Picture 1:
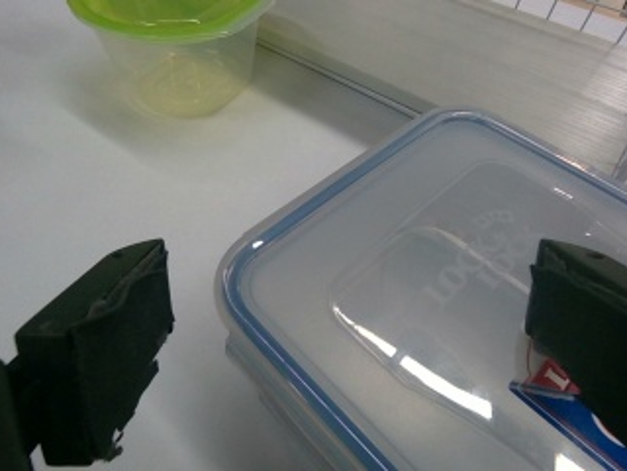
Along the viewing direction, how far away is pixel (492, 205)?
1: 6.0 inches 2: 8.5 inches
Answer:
2
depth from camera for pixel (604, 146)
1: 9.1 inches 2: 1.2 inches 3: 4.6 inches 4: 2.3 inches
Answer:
1
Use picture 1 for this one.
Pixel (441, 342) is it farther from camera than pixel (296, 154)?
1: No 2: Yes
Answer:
1
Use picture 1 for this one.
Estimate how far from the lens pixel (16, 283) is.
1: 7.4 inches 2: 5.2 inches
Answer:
1
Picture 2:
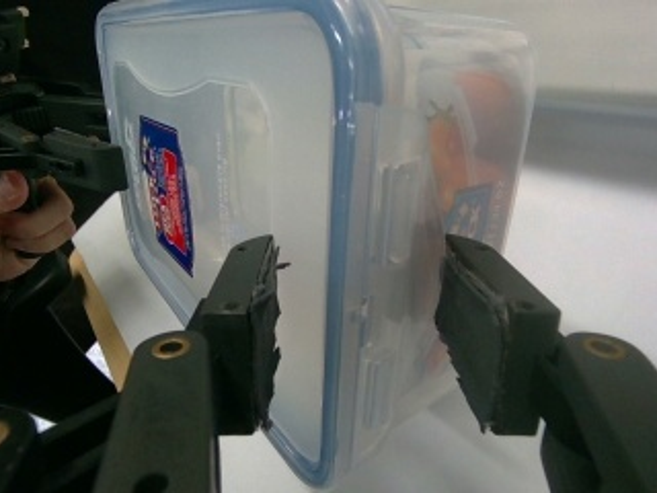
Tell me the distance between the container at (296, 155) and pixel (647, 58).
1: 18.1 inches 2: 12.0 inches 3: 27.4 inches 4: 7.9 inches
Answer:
4
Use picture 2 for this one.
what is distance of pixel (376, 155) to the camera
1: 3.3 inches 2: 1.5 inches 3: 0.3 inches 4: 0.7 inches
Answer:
1
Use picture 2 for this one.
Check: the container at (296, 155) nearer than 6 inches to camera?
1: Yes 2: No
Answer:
1
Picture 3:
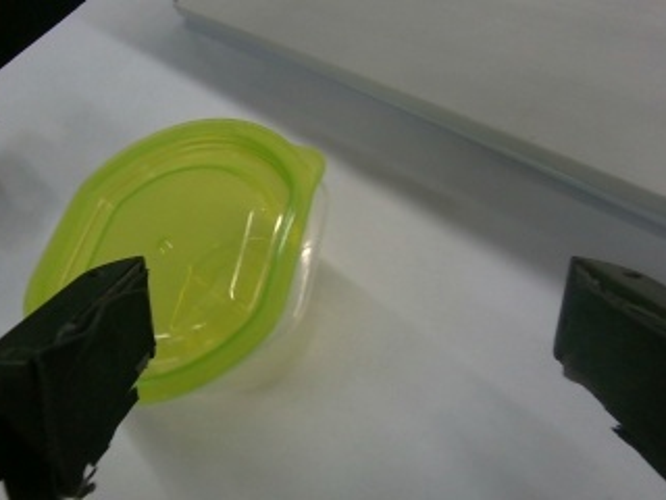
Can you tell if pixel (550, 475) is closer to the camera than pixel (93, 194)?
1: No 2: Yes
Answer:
2
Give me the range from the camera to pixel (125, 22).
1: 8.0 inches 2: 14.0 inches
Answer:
2
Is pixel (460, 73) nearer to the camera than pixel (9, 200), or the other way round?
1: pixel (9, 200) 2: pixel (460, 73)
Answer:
2
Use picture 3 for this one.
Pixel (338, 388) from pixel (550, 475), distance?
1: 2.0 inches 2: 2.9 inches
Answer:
2
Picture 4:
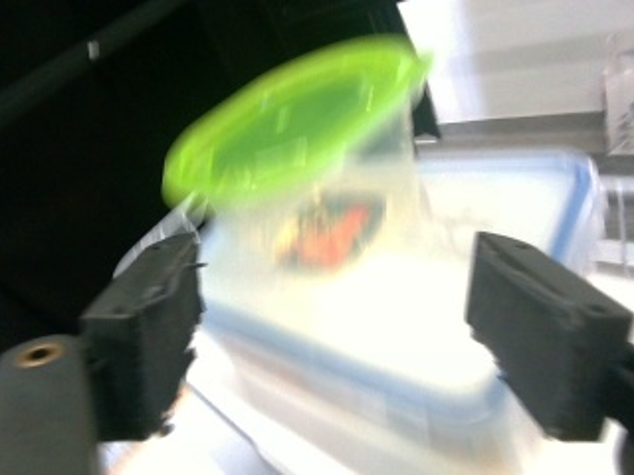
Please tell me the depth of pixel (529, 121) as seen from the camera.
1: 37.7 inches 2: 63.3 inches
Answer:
2
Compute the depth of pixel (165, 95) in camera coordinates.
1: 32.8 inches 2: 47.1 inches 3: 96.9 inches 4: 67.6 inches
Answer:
2
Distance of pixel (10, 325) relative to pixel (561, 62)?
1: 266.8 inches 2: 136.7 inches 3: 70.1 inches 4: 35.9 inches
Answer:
3
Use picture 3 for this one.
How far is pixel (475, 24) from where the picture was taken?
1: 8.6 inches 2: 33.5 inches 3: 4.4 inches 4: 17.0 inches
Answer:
1
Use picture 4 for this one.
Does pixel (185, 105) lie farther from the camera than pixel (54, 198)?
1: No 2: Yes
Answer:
2
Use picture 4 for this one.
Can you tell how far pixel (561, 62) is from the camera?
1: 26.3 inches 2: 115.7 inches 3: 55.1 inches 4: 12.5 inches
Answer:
3
